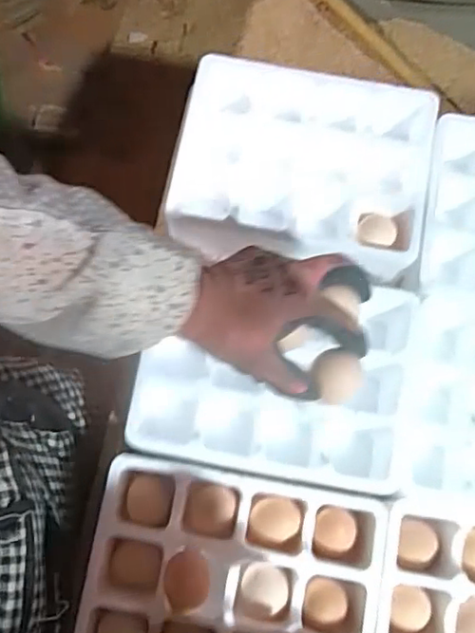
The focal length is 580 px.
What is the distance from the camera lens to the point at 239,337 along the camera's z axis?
38.1 cm

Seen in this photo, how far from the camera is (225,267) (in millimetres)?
404

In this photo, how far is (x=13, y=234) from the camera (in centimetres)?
34.1

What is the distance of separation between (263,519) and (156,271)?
0.259 meters

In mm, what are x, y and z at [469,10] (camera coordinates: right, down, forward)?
(521, -680, 1434)

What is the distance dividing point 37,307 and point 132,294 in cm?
6.4

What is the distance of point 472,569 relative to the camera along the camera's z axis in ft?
1.610

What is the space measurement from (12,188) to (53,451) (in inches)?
10.04

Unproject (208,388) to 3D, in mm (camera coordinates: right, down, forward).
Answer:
(-28, 69, 520)

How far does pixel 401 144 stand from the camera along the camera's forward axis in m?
0.601

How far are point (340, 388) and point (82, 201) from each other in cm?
21.5

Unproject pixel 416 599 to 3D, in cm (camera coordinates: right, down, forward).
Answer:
(14.9, 24.2, 47.8)

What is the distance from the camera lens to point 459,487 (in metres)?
0.499

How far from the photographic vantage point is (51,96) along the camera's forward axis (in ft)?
4.309

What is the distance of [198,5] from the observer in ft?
5.163

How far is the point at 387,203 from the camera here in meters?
0.598
